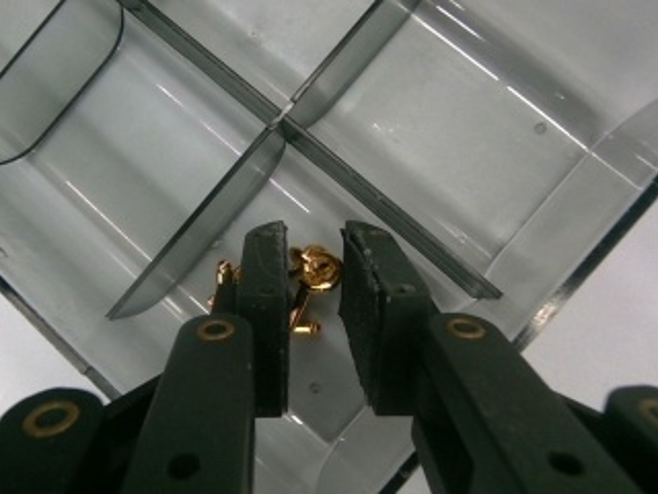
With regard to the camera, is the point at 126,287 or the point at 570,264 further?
the point at 126,287

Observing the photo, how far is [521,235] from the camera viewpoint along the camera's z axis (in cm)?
11.6

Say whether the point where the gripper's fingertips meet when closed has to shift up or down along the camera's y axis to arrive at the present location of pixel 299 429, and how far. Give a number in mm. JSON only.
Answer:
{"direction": "down", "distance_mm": 41}

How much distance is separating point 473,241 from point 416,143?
2.9 cm

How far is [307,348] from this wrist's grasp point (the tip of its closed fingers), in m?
0.02

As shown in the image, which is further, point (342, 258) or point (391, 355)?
point (342, 258)

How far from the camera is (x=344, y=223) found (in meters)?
0.12

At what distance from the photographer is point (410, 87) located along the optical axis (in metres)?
0.12

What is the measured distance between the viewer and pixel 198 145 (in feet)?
0.39

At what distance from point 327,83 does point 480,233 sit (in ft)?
0.18

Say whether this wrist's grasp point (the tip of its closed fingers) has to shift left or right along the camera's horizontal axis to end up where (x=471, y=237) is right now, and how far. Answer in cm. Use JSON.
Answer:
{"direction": "right", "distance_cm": 3.7}

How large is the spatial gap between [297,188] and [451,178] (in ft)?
0.13

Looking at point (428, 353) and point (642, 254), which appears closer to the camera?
point (428, 353)

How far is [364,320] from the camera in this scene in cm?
8.1

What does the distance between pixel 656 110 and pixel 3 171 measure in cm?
17.7

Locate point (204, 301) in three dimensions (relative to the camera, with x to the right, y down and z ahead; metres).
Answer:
(-0.033, 0.015, 0.117)

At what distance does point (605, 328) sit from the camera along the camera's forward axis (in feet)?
0.39

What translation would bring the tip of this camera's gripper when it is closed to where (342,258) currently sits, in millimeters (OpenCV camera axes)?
(4, -4, -11)

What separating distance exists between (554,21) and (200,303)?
119 mm

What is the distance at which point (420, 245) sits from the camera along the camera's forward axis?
0.369 ft

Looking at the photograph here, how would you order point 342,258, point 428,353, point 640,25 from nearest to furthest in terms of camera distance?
point 428,353 → point 342,258 → point 640,25

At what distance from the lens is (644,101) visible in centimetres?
12.1

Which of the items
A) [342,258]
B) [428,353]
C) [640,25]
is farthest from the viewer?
[640,25]

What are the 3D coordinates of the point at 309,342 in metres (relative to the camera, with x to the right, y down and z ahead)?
(-0.005, 0.025, 0.116)

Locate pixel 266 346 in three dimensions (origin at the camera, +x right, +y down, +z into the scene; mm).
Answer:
(-11, 17, 75)

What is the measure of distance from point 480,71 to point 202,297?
94mm

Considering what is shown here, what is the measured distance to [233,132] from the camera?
0.12 m
